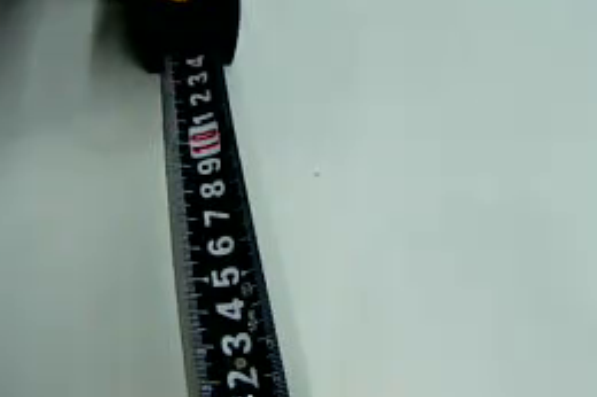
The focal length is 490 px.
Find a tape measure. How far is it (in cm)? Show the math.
Location: (228, 327)
Endpoints: (175, 266), (258, 249)
Apparent span = √((258 − 175)² + (266 − 249)²) = 85 px
Real span ≈ 2.4 cm
Depth = focal length × real span ÷ apparent span = 490 × 2.4 ÷ 85 = 13.8 cm
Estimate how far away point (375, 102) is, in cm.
18.1
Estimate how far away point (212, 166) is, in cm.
15.4
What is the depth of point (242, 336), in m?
0.12
